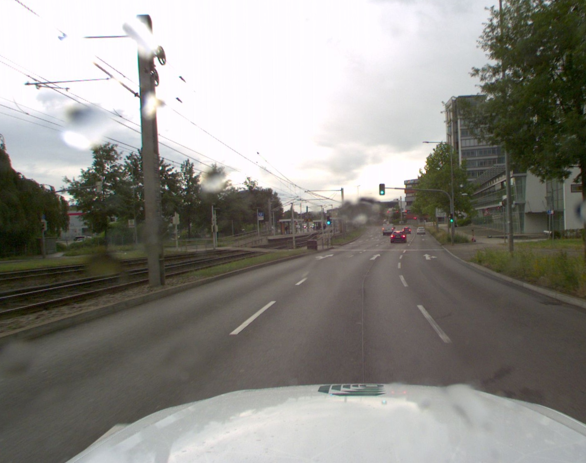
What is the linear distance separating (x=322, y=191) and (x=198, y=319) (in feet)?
166

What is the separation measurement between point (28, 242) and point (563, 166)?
46.2 metres

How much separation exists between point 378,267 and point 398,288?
6.99 metres

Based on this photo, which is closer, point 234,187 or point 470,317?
point 470,317

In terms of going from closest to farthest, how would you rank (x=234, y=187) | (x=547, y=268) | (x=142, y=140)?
(x=547, y=268) → (x=142, y=140) → (x=234, y=187)

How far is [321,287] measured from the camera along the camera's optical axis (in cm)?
1140

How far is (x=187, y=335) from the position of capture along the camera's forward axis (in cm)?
650

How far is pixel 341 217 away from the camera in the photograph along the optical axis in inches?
2626

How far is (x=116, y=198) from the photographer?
143 feet

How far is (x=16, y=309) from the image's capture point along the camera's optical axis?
9.24m

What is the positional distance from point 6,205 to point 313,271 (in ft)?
94.6

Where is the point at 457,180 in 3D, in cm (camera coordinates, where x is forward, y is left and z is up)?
(4457, -1941, 588)

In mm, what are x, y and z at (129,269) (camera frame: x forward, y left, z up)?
(18294, 6789, -1632)

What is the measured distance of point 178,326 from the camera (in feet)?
23.2

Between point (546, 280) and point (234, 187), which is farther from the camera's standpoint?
point (234, 187)

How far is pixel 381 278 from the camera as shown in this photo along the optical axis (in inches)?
517

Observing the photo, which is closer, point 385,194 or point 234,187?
point 385,194

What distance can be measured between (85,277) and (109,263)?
5.64m

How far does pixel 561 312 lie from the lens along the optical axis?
275 inches

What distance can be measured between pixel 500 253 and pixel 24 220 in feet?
113

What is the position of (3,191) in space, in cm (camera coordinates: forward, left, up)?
(3442, 2198, 303)

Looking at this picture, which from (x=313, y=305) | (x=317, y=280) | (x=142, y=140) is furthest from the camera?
(x=317, y=280)

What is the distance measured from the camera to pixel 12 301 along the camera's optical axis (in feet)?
36.1
